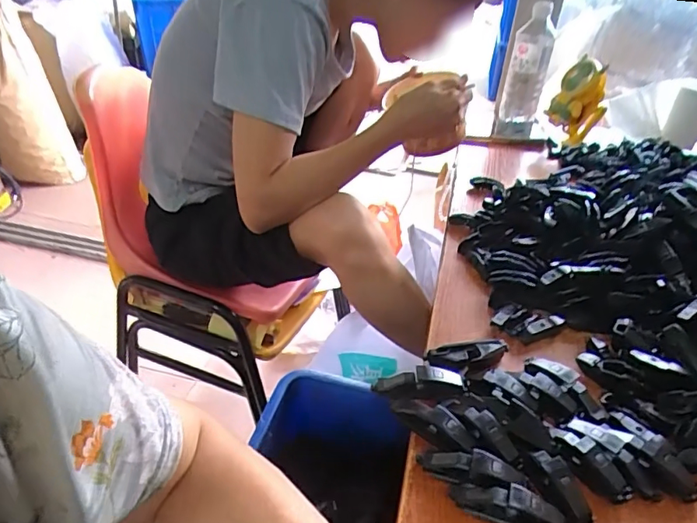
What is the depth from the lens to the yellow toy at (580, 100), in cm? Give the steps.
Opposite edges: (605, 64), (563, 144)
Physical span across the line of sight: about 16.0 cm
Span in pixels = sqrt((605 - 563)^2 + (144 - 64)^2) = 90 px
Focal length: about 520 px
Depth = focal length * physical span / span in pixels = 520 * 16.0 / 90 = 92.4 cm
